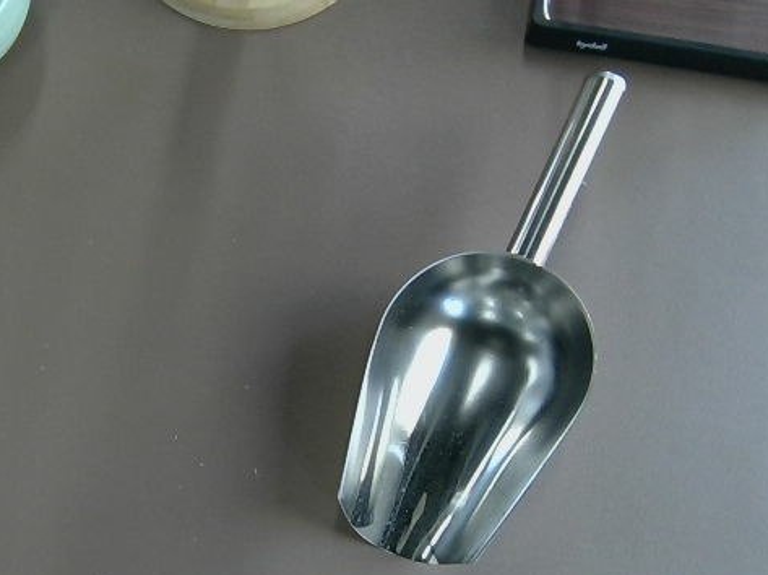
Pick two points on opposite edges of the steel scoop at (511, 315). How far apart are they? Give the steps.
True span ≈ 8.3 cm
Edge pixels: (409, 281), (591, 342)
Apparent span = sqrt((591 - 409)^2 + (342 - 281)^2) = 192 px
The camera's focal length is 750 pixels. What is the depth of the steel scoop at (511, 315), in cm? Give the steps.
Depth = focal length * true span / apparent span = 750 * 8.3 / 192 = 32.4 cm
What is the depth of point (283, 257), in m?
0.386
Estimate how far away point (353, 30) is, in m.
0.405
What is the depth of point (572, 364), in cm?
33.3
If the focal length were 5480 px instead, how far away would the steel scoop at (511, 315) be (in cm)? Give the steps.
Depth = focal length * true span / apparent span = 5480 * 8.3 / 192 = 236.9 cm
